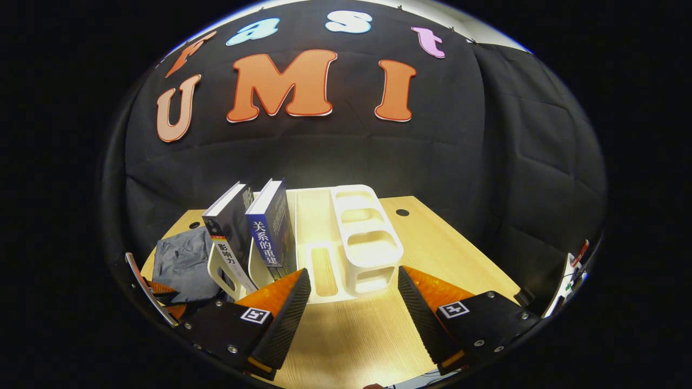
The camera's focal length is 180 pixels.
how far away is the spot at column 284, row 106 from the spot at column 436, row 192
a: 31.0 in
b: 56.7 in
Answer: a
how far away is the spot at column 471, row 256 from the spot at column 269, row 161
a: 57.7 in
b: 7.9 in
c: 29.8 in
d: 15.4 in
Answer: c
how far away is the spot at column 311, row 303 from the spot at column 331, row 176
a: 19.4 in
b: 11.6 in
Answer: a
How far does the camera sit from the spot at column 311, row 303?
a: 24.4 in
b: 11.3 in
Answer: b
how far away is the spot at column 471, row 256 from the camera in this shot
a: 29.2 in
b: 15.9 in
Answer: b
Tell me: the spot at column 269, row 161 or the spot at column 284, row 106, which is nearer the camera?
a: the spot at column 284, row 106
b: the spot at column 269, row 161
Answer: a
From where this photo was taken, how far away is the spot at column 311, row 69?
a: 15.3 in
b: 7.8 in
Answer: a
